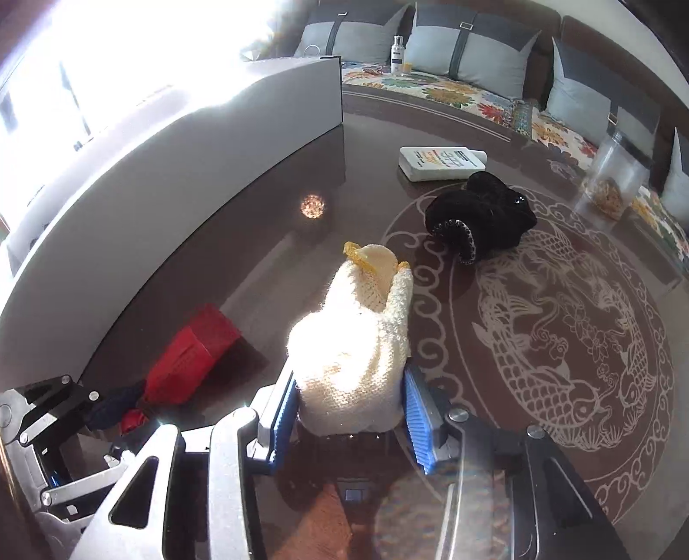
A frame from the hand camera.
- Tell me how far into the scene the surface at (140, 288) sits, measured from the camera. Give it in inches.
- 7.0 inches.
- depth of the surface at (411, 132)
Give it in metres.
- 0.307 metres.
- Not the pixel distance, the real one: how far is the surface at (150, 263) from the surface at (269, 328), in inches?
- 5.0 inches.
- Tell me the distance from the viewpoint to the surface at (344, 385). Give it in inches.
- 3.8 inches.
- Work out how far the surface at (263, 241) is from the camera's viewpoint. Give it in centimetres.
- 20.0 centimetres.
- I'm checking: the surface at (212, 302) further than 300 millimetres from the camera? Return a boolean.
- False
